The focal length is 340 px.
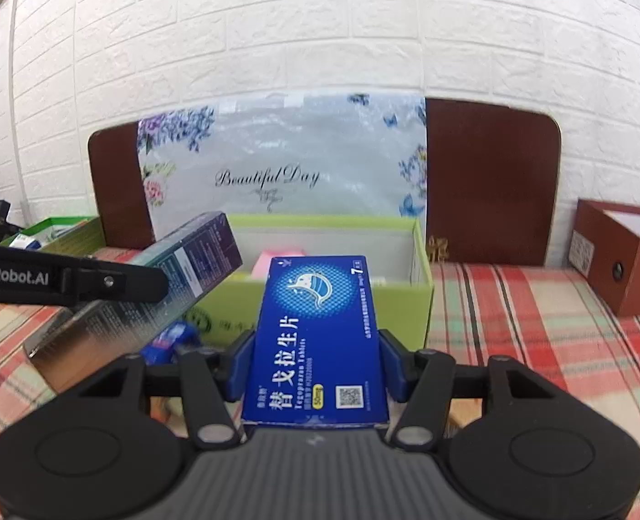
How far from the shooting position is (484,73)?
386mm

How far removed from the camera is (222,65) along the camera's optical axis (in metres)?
0.458

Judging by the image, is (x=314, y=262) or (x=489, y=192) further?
(x=489, y=192)

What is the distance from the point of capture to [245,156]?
489 millimetres

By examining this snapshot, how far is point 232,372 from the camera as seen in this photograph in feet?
0.319

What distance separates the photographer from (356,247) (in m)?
0.428

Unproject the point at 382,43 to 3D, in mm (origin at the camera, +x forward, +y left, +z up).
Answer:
(402, -90, 304)

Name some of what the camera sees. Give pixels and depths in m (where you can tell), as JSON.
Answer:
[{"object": "brown open box", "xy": [623, 259]}, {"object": "flat blue medicine box", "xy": [318, 332], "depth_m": 0.129}, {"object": "brown headboard", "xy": [491, 177], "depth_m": 0.427}]

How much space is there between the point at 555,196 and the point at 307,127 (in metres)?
0.383

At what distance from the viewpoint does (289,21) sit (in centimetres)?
41.1

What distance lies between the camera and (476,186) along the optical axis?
437mm

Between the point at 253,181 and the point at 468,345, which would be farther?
the point at 253,181

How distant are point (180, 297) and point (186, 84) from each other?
17.16 inches

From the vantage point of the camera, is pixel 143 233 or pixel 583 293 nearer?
pixel 583 293

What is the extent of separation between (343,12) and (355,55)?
7.1 centimetres

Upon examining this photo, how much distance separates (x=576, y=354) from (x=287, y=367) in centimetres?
33.4

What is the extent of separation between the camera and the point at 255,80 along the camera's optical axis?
18.10 inches

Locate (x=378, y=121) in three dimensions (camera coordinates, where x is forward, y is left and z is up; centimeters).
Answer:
(43.2, -8.0, 18.8)
